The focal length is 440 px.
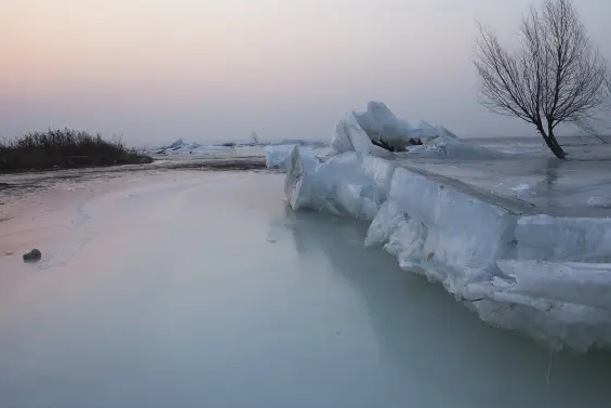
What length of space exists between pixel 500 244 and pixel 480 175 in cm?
342

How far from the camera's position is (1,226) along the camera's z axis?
18.9 ft

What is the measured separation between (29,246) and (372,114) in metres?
7.80

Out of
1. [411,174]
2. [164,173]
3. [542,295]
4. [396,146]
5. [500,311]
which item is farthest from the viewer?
[164,173]

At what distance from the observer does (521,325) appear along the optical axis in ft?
6.79

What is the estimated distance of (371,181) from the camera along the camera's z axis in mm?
5467

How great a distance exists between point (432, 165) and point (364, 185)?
192cm

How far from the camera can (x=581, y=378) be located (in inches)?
69.7

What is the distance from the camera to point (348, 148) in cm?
887

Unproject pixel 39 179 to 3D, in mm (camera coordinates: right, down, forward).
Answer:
(-6822, -673, 12223)

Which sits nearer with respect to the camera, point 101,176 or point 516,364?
point 516,364

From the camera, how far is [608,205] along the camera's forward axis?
290cm

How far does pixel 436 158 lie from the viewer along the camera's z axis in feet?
29.7

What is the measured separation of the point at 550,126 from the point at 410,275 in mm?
8615

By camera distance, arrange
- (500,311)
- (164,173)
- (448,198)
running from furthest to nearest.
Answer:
(164,173)
(448,198)
(500,311)

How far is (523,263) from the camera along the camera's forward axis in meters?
1.92

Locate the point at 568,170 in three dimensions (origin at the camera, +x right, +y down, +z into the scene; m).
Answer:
(3.71, -0.48, 5.88)

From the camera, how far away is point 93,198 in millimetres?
8185

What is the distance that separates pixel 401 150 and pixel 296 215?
539cm

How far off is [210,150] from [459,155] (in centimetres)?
3299

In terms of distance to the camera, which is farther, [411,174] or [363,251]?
[363,251]

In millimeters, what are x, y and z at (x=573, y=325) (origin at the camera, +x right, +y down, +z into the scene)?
(1136, 511, 1781)

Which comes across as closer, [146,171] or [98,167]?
[146,171]
